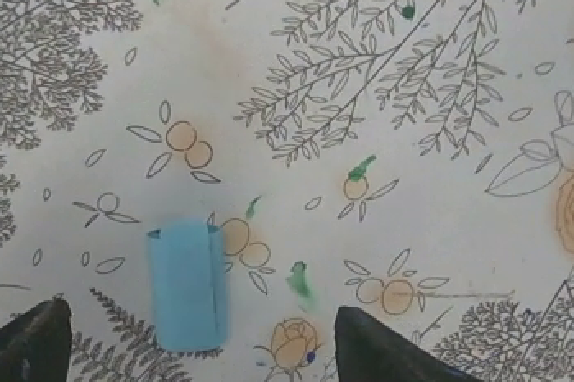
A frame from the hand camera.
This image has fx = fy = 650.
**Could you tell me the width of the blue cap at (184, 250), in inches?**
0.9 inches

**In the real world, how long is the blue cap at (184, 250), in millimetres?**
43 millimetres

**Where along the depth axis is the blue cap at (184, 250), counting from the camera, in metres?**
0.199 metres

